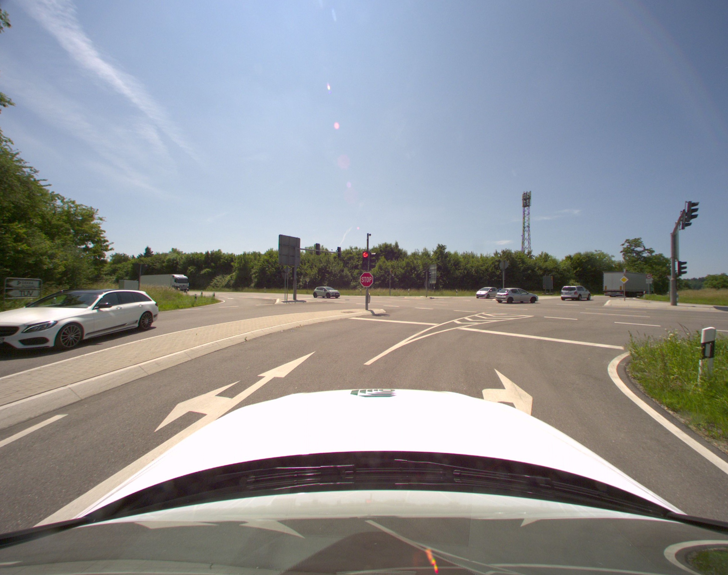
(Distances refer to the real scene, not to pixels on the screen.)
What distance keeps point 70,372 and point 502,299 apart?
27.0 m

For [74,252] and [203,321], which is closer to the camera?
[203,321]

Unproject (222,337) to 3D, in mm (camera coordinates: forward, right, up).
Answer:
(7401, -3975, -1374)

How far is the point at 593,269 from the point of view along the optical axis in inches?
2760

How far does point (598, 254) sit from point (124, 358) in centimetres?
9376

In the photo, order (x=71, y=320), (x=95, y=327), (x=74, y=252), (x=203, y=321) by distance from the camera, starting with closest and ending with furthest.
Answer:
1. (x=71, y=320)
2. (x=95, y=327)
3. (x=203, y=321)
4. (x=74, y=252)

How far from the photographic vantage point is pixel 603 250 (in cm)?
7362

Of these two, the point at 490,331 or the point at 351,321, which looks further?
the point at 351,321

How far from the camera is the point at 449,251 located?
215 ft

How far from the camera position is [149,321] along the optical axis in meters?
9.82

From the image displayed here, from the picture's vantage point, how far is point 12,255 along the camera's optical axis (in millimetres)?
13134

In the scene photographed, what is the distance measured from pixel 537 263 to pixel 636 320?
56.2 meters

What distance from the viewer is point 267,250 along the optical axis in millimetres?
72338

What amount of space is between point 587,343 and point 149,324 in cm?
1437

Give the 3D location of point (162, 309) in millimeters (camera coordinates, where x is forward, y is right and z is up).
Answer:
(10548, -8005, -895)

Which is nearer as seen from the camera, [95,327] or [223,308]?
[95,327]

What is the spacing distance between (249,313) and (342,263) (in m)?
50.4

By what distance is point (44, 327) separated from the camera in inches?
265

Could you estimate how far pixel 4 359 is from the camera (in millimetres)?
5772

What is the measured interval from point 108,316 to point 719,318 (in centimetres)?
2731

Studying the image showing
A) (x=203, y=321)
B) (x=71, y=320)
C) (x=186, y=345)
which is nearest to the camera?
(x=186, y=345)

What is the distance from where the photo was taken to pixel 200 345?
639cm

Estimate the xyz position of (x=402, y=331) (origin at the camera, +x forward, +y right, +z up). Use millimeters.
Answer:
(9553, 1152, -1567)
